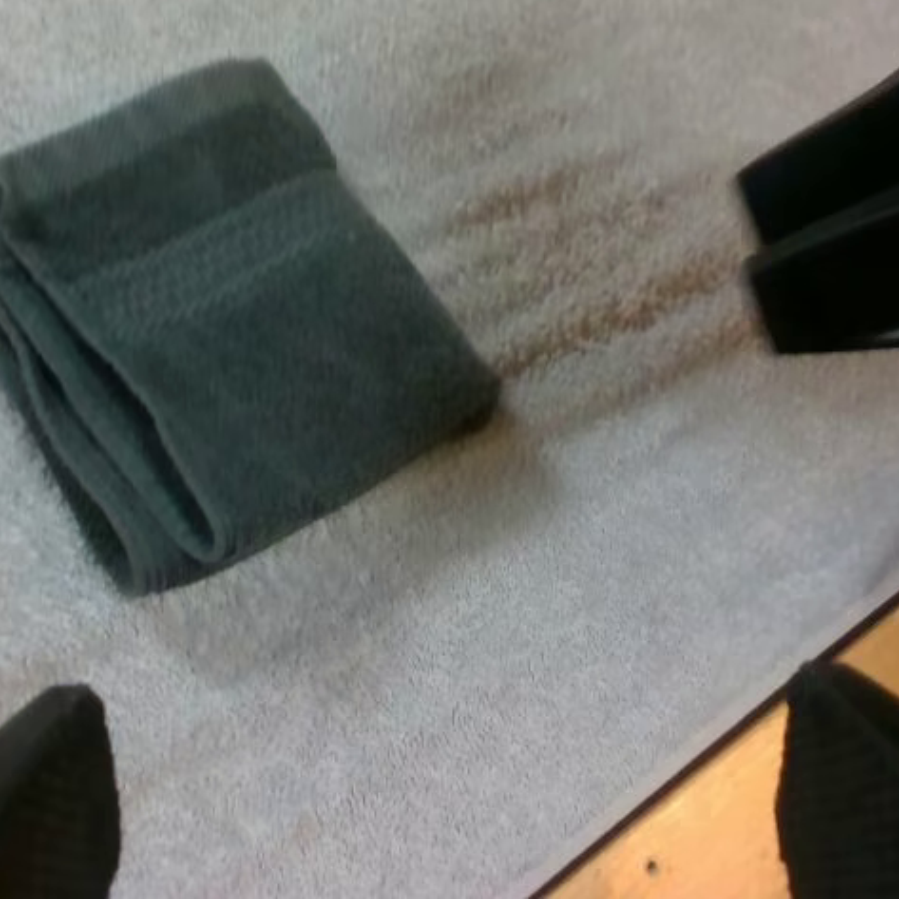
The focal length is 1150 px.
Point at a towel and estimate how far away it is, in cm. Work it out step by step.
Position in the image: (221, 352)
Edges: (82, 125), (324, 511)
Size in the image = √((324 - 82)² + (511 - 125)²) = 456 px
Actual size ≈ 15.6 cm
Distance = focal length · actual size / size in the image = 1150 · 15.6 / 456 = 39.3 cm
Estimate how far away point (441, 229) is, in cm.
45.8
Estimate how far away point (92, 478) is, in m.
0.36
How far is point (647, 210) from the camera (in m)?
0.50
